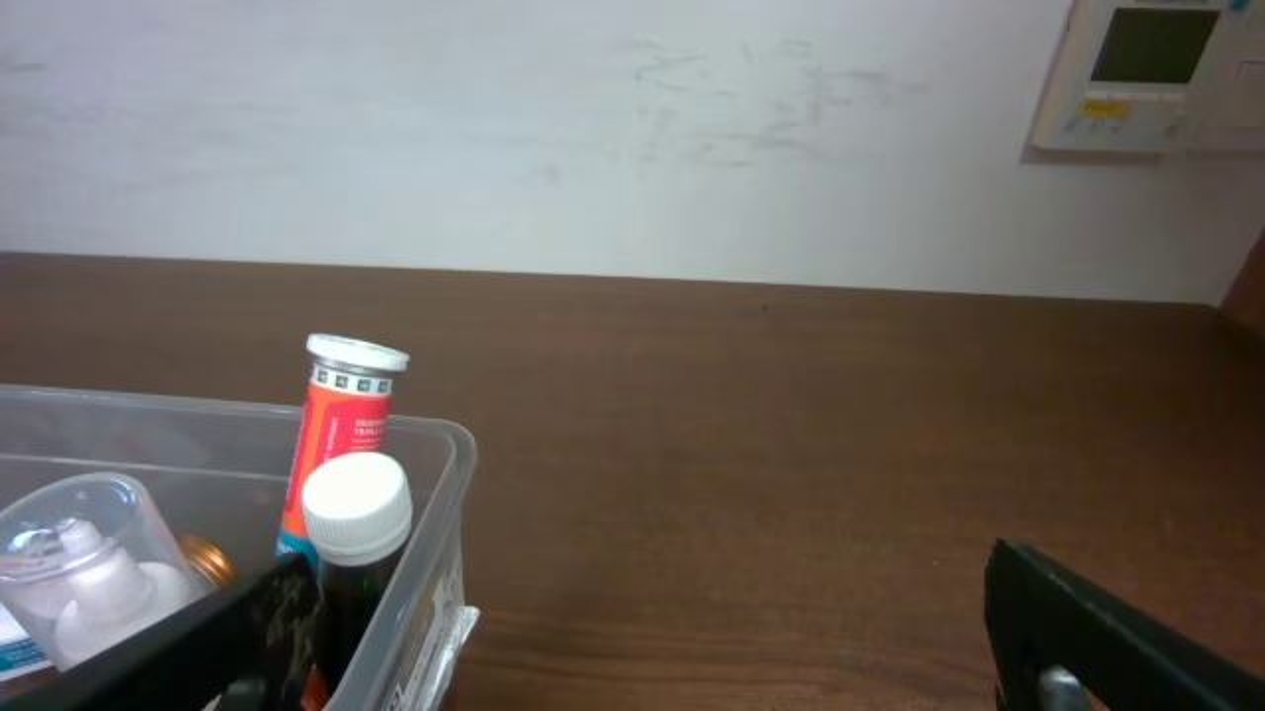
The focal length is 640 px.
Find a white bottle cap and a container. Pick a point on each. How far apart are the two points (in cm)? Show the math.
White bottle cap: at (358, 500), depth: about 18.8 cm
Container: at (204, 451), depth: about 25.5 cm
Offset across the image: about 9.1 cm
Depth offset = 25.5 - 18.8 = 6.7 cm
Total distance = sqrt(offset across the image^2 + depth offset^2) = sqrt(9.1^2 + 6.7^2) = 11.3 cm
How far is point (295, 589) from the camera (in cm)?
8.3
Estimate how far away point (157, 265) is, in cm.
61.7
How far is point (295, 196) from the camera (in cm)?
59.9
